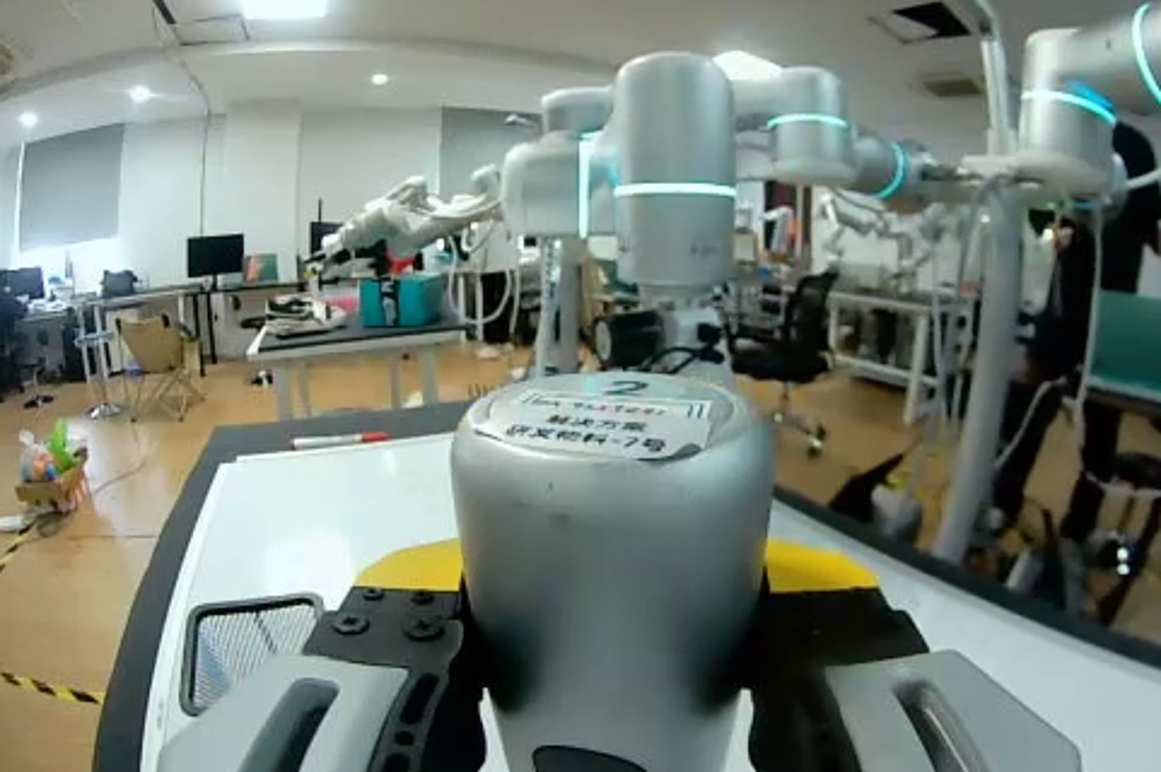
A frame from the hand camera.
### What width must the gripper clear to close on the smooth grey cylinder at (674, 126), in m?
Approximately 0.091 meters.

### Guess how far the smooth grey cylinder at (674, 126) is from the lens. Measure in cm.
Approximately 36.3 centimeters.

